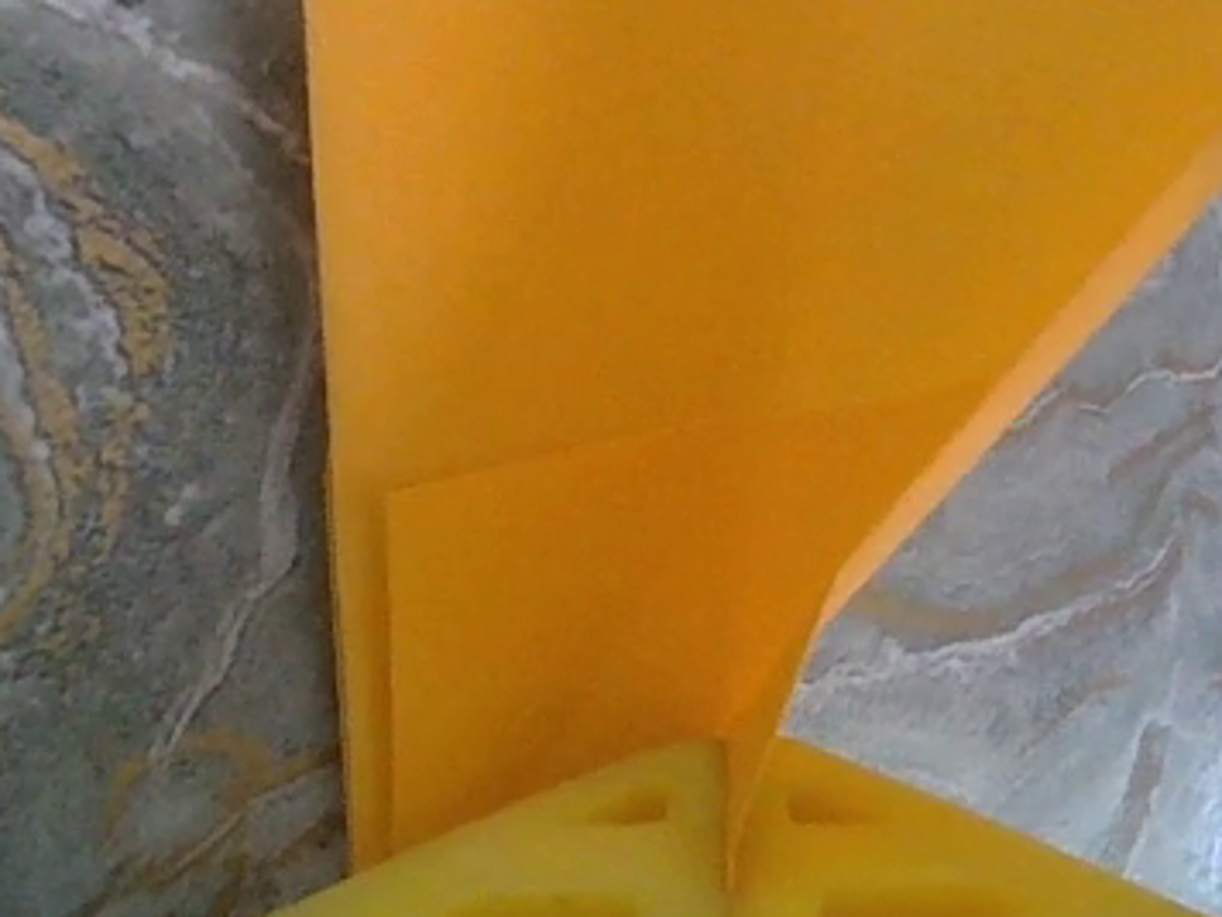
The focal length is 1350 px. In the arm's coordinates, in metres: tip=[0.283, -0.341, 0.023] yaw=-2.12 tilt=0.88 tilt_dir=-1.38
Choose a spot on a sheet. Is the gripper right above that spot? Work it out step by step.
Sheet: pixel (856, 1)
Spot straight below the gripper: (660, 800)
Error right in the picture ≈ 0.002 m
Error up in the picture ≈ 0.056 m
Picture right, in the arm's axes = (cos(yaw), sin(yaw)) = (cos(-2.12), sin(-2.12)) = (-0.522, -0.853)
Picture up, in the arm's axes = (-sin(yaw), cos(yaw)) = (0.853, -0.522)
Move = error right · picture right + error up · picture up = 0.002 · (-0.522, -0.853) + 0.056 · (0.853, -0.522) = (0.047, -0.031) m
Target = tip + move = (0.283, -0.341) + (0.047, -0.031) = (0.330, -0.372) m
Distance to move = √(0.047² + (-0.031)²) = 0.056 m
Lined up (within 0.02 m)? 0.056 ≥ 0.02, so no
